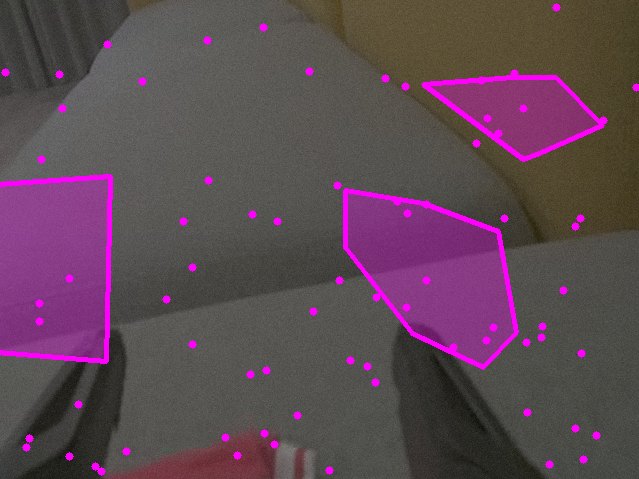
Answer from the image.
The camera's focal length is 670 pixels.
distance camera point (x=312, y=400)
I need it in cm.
28.2 cm
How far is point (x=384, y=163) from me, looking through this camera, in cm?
61.4 cm
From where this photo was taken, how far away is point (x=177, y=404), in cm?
29.2 cm
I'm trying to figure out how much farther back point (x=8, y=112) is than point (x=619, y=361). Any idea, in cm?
273.2 cm
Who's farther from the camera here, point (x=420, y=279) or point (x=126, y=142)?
point (x=126, y=142)
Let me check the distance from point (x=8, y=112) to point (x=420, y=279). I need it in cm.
308.4 cm
